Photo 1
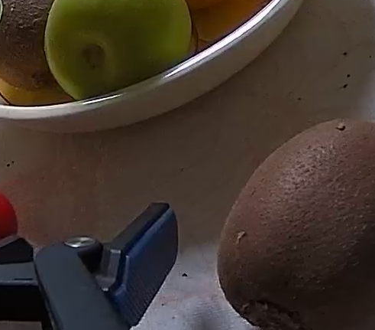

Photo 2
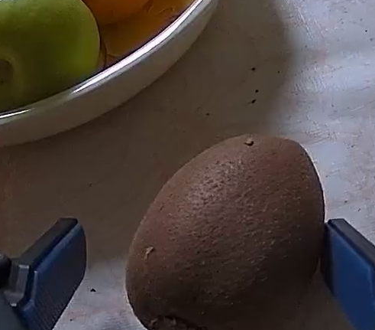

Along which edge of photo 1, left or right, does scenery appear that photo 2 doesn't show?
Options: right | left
left
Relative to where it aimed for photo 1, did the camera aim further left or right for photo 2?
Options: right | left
right
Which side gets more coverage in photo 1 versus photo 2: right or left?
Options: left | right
left
